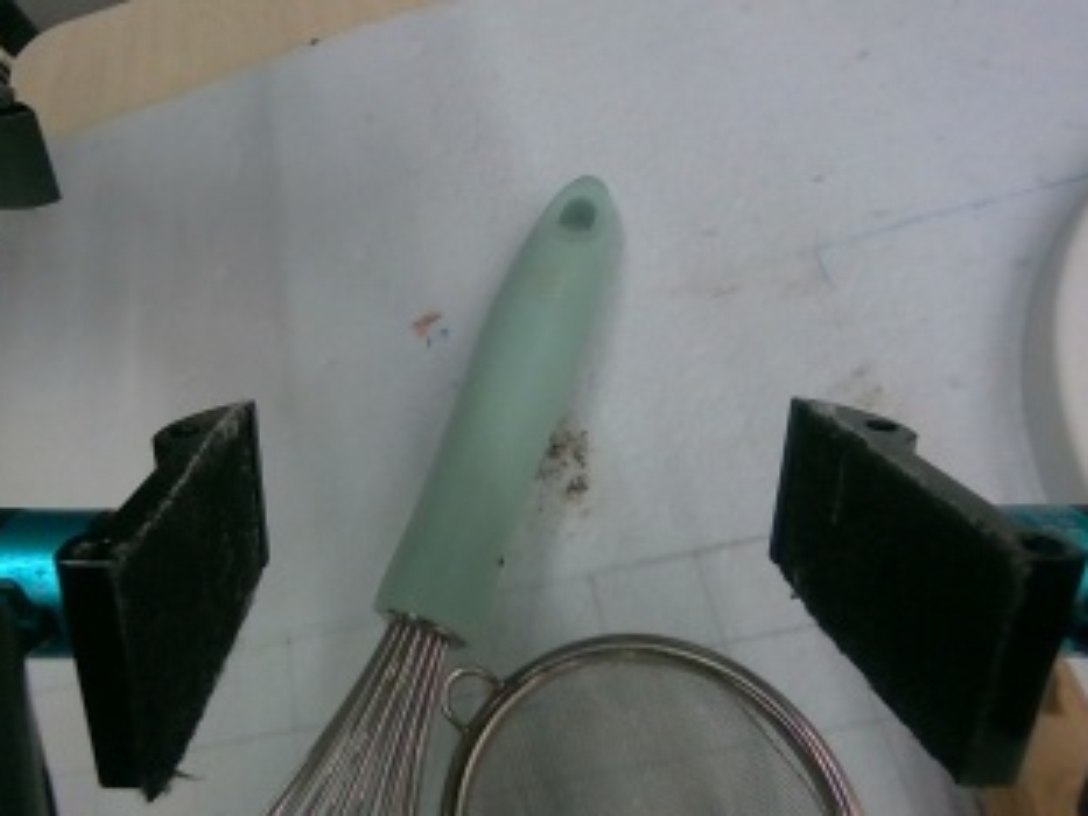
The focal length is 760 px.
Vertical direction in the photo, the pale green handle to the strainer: down.
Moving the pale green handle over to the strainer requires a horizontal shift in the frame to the right.
